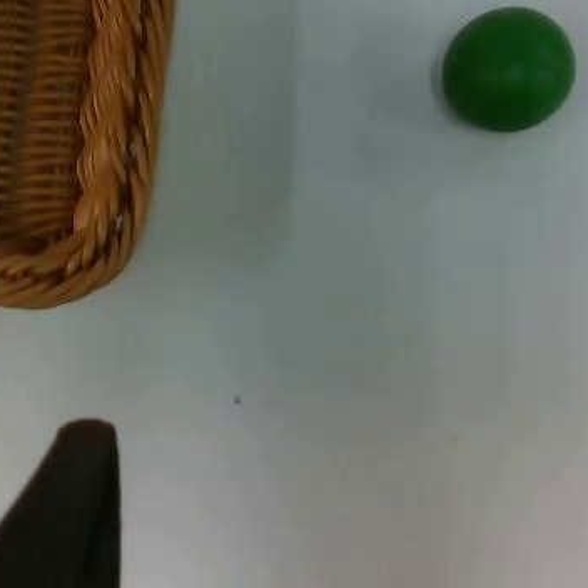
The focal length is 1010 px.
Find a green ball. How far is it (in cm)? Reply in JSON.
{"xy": [510, 67], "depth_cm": 34.3}
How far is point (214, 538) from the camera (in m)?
0.337
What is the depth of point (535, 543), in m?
0.332
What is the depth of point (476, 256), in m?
0.362
